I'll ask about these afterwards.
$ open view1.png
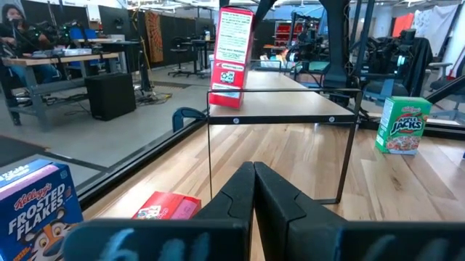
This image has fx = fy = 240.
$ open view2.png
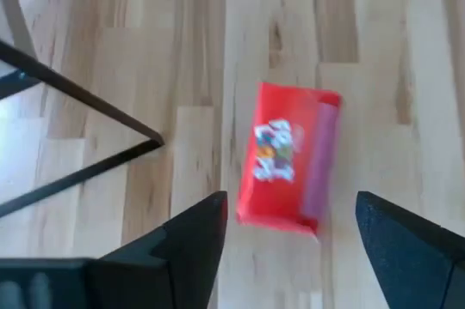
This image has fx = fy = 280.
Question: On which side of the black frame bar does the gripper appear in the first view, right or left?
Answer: left

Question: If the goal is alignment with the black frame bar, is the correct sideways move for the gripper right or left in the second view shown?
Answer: left

